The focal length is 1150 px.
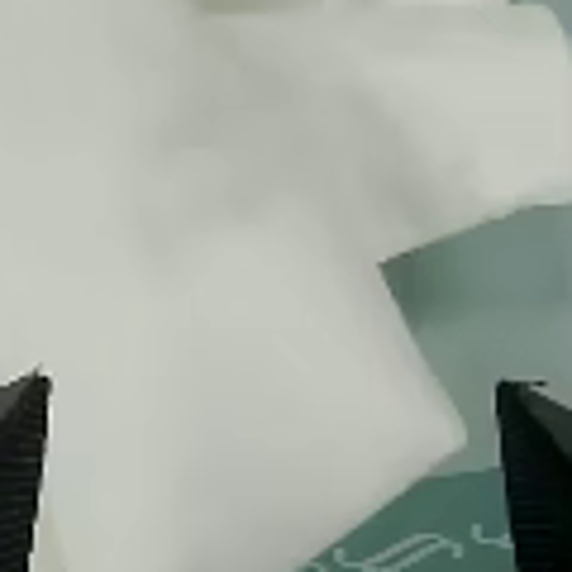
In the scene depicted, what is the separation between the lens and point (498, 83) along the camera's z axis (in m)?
0.263

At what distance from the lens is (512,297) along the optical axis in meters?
0.274

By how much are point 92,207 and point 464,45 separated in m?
0.095

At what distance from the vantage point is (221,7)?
0.261 metres

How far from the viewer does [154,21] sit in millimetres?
262

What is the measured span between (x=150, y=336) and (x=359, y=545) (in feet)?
0.243

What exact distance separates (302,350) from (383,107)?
0.198ft

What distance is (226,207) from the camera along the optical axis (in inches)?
10.55

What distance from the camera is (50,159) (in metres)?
0.270

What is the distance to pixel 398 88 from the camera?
0.867ft

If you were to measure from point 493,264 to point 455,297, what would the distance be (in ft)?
0.040

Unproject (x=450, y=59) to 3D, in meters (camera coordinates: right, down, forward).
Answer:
(0.038, -0.052, 0.263)

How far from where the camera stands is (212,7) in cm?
26.1

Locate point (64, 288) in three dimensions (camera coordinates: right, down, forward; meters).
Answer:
(-0.053, 0.001, 0.275)

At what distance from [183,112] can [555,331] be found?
0.338 ft

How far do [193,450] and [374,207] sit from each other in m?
0.073

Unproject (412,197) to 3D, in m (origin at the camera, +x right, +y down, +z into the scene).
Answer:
(0.030, -0.021, 0.269)

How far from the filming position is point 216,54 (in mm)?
264
